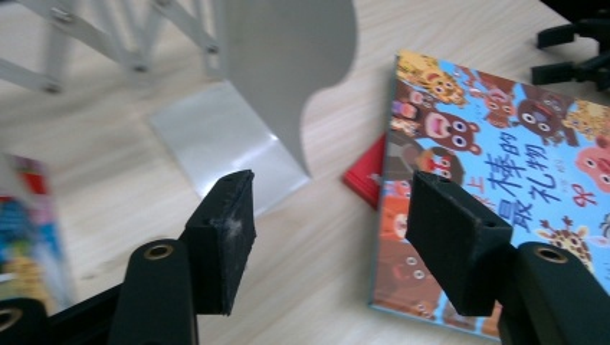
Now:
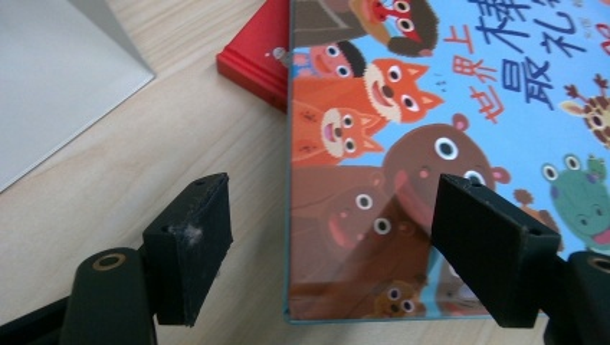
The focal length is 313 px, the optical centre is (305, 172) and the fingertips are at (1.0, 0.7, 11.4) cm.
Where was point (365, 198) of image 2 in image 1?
[412, 259]
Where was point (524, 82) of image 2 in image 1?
[513, 214]
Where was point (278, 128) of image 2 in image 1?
[369, 216]
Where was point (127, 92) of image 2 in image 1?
[297, 186]
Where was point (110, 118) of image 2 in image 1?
[288, 197]
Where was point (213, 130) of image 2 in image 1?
[337, 211]
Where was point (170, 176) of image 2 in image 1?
[313, 231]
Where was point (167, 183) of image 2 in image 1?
[311, 234]
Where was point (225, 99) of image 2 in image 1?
[344, 196]
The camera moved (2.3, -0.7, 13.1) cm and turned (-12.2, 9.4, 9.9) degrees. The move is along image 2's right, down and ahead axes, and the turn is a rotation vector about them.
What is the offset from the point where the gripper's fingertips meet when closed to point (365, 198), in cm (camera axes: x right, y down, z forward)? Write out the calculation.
Same point in image 1: (412, 259)
Lens distortion: small
Without the rotation = (412, 259) rotated by (12.2, -9.4, -9.9) degrees = (362, 174)
Shift in y = 174 - 198 = -24 px
Pixels from centre = 174 - 172 = 2 px
Depth = (focal length * move down - pixels from centre * move ahead) / shift = (313 * (-0.7) - 2 * 13.1) / (-24) = (-219.1 - 26.2) / (-24) = -245.3 / (-24) = 10.2 cm
Right of the camera = (x - centre x) * depth / focal length = (365 - 305) * 10.2 / 313 = 2.0 cm
Down from the camera = (y - centre y) * depth / focal length = (198 - 172) * 10.2 / 313 = 0.8 cm
From the fingertips = (right, down, depth) - fingertips = (2.0, 0.8, 10.2) - (1.0, 0.7, 11.4) = (1.0, 0.1, -1.2) cm
Between the fingers? yes
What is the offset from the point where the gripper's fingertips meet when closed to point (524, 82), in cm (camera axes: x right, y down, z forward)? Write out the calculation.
Same point in image 1: (513, 214)
Lens distortion: small
Without the rotation = (513, 214) rotated by (12.2, -9.4, -9.9) degrees = (445, 117)
Shift in x = 445 - 524 = -79 px
Pixels from centre = 445 - 305 = 140 px
Depth = (focal length * move right - pixels from centre * move ahead) / shift = (313 * 2.3 - 140 * 13.1) / (-79) = (719.9 - 1834) / (-79) = -1114.1 / (-79) = 14.1 cm
Right of the camera = (x - centre x) * depth / focal length = (524 - 305) * 14.1 / 313 = 9.9 cm
Down from the camera = (y - centre y) * depth / focal length = (82 - 172) * 14.1 / 313 = -4.1 cm
From the fingertips = (right, down, depth) - fingertips = (9.9, -4.1, 14.1) - (1.0, 0.7, 11.4) = (8.9, -4.8, 2.7) cm
Between the fingers? no
